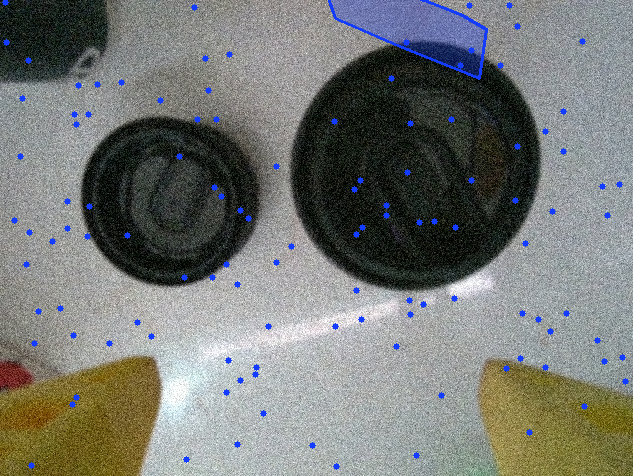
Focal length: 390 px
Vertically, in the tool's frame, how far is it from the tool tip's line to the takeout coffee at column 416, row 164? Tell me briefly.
Estimate: 1.4 inches up.
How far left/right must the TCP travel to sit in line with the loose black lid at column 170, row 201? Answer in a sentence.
I'd say 3.4 inches left.
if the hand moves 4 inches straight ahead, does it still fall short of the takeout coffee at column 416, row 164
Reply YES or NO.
NO
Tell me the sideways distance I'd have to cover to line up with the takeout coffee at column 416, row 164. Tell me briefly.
Looks like 1.2 inches right.
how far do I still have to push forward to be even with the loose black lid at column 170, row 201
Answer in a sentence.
The loose black lid at column 170, row 201 is 5.4 inches ahead.
